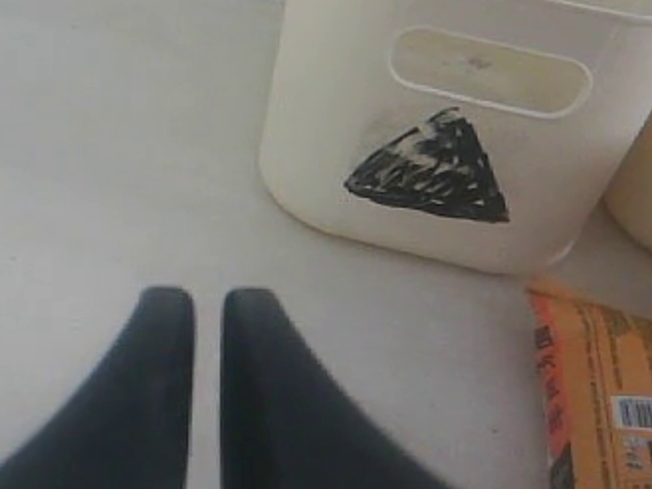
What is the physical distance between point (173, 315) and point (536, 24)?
30.6cm

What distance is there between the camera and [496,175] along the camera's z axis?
437mm

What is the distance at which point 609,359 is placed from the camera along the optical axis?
1.293ft

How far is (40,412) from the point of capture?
351 millimetres

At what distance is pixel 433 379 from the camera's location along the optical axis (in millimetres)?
416

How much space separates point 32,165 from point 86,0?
195 millimetres

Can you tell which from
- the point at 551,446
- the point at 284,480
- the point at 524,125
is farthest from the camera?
the point at 524,125

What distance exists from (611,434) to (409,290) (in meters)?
0.12

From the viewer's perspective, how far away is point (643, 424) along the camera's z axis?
0.37 meters

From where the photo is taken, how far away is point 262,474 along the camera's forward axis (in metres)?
0.08

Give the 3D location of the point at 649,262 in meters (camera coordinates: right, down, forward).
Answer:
(0.162, 0.007, 0.523)

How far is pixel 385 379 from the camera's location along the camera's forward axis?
1.341ft

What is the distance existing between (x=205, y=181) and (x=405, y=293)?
114mm

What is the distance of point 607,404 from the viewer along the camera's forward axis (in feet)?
1.23

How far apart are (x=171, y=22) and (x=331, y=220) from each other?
8.90 inches

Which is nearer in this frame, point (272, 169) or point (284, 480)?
point (284, 480)

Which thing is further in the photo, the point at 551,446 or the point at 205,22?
the point at 205,22

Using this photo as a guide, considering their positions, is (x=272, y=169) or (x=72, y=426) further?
(x=272, y=169)

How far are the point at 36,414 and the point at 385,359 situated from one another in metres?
0.14

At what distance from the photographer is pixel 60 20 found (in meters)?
0.58

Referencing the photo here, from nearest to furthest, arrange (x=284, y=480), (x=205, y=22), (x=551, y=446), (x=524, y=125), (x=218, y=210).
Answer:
(x=284, y=480), (x=551, y=446), (x=524, y=125), (x=218, y=210), (x=205, y=22)

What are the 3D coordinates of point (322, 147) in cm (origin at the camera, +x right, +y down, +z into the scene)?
(-0.2, -4.4, 44.3)

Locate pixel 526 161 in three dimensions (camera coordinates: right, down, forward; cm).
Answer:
(8.6, -3.6, 43.1)
